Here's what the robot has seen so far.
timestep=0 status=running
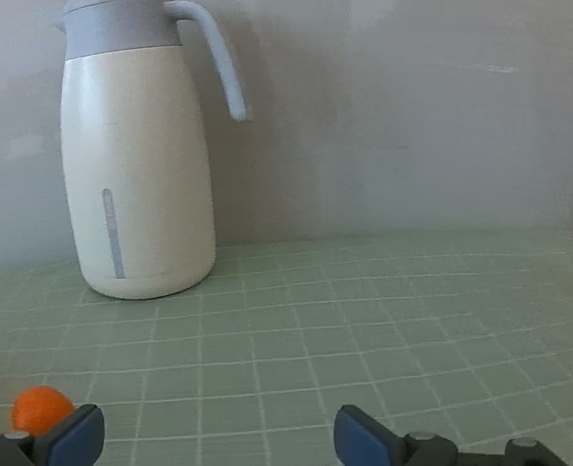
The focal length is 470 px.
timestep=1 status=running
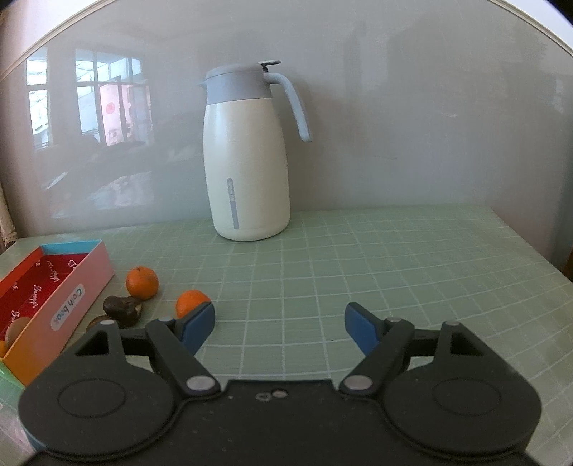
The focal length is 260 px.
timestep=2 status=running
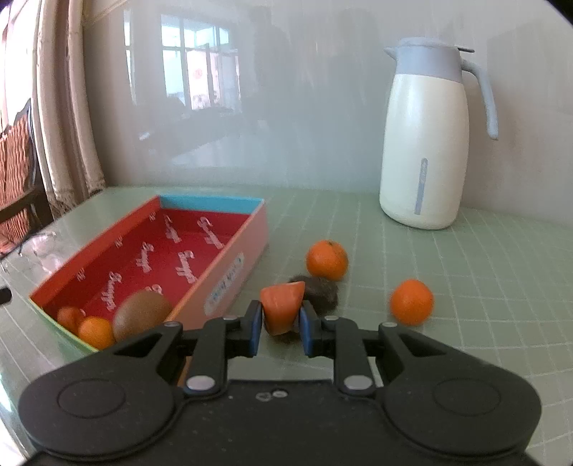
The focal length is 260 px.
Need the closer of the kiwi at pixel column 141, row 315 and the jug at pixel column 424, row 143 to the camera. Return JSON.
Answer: {"answer": "kiwi"}
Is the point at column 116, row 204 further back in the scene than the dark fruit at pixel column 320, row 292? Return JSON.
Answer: {"answer": true}
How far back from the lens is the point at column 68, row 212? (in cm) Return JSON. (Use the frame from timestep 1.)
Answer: {"answer_cm": 53}
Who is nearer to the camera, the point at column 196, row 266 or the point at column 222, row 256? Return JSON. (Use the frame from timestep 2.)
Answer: {"answer": "point at column 222, row 256"}
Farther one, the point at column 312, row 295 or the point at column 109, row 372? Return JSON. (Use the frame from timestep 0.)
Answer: {"answer": "point at column 312, row 295"}
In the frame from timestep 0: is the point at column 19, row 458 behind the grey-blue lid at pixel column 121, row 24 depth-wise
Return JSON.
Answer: {"answer": false}
